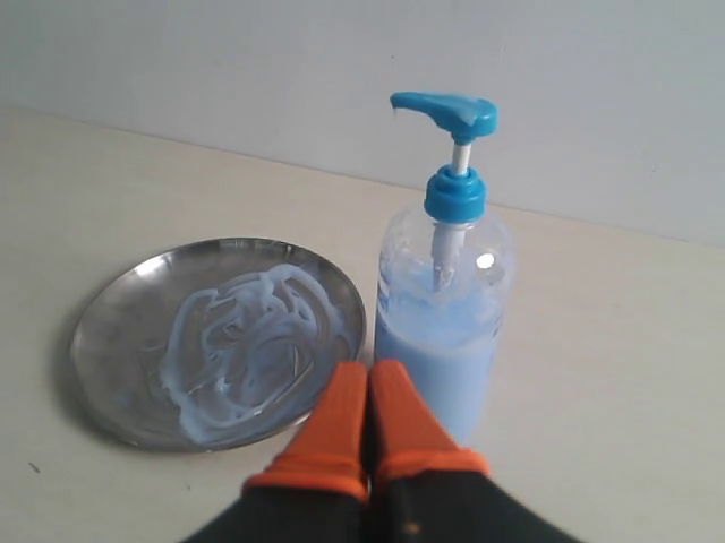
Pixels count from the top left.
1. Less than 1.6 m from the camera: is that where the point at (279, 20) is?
yes
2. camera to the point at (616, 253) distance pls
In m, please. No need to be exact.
0.62 m
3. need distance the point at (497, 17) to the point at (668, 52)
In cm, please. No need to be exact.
16 cm
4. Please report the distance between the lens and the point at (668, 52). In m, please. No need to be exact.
0.53 m
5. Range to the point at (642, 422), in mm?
449 mm
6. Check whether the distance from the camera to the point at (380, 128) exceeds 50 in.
no
